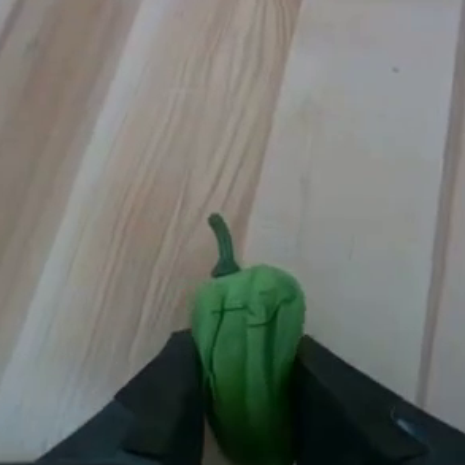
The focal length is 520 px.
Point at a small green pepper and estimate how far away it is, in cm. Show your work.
Location: (248, 370)
Edges: (196, 341), (297, 349)
Size in the image = √((297 − 196)² + (349 − 341)²) = 101 px
Real size ≈ 1.9 cm
Depth = focal length × real size / size in the image = 520 × 1.9 / 101 = 9.8 cm
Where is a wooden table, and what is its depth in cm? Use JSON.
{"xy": [2, 219], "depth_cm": 12.3}
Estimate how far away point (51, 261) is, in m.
0.119
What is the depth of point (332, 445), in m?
0.074
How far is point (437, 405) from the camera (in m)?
0.108
